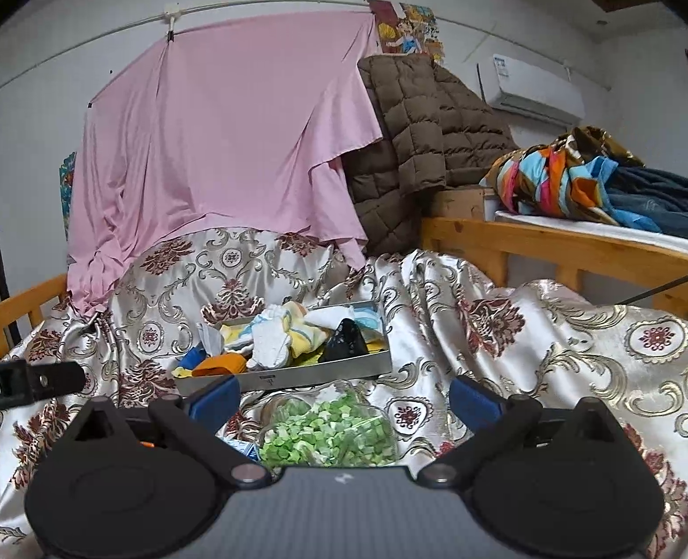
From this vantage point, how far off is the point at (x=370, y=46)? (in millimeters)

About 1137 millimeters

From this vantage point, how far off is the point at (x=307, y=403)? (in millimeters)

About 357 millimeters

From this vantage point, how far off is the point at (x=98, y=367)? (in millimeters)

About 470 millimeters

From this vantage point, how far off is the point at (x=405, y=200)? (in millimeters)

About 877 millimeters

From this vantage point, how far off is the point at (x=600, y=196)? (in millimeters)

About 405 millimeters

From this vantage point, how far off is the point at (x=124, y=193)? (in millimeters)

About 1016 millimeters

